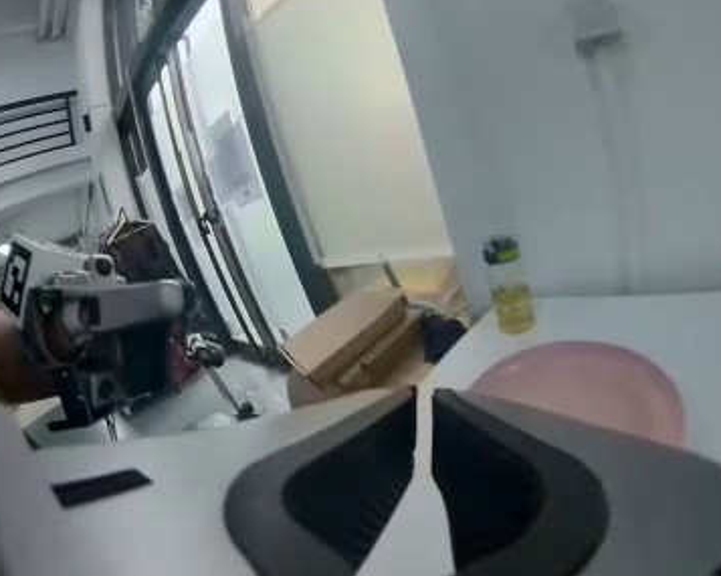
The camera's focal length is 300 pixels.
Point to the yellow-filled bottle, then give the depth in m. [505, 283], 0.462m
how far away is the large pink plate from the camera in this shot 0.332m.
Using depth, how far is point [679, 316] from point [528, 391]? 0.281m.
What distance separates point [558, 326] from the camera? 0.459m.
